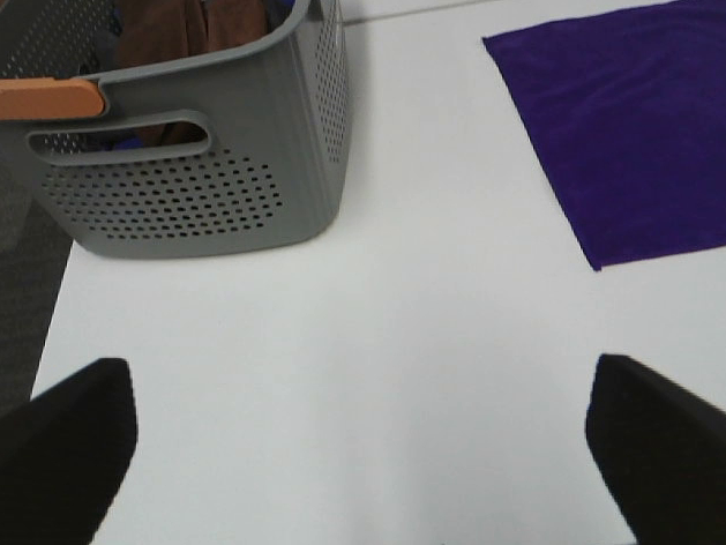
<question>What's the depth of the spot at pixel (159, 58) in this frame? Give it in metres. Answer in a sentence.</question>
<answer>The depth of the spot at pixel (159, 58) is 0.495 m.</answer>
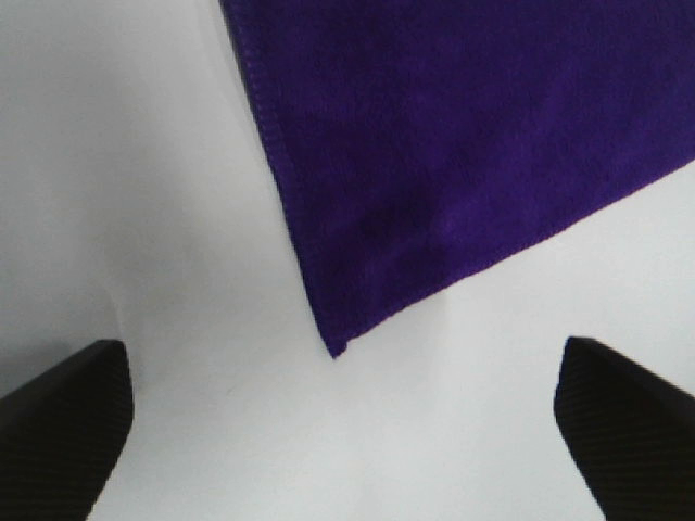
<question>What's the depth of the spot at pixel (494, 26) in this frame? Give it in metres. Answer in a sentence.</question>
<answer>The depth of the spot at pixel (494, 26) is 0.173 m.</answer>
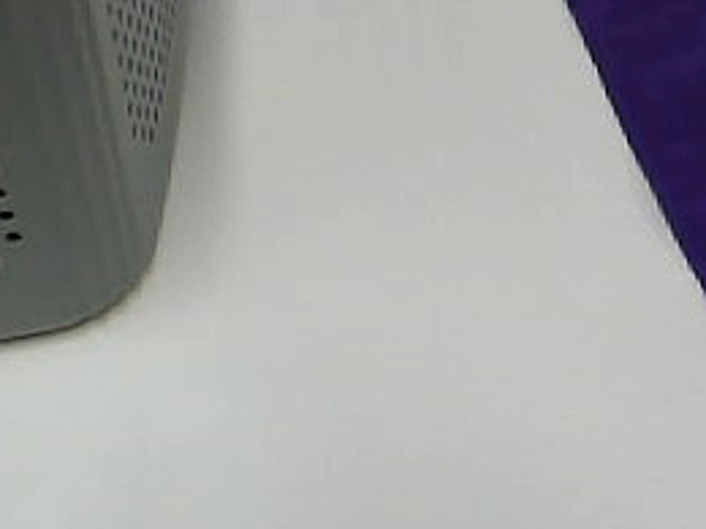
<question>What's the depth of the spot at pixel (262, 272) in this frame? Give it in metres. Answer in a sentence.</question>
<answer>The depth of the spot at pixel (262, 272) is 0.493 m.</answer>
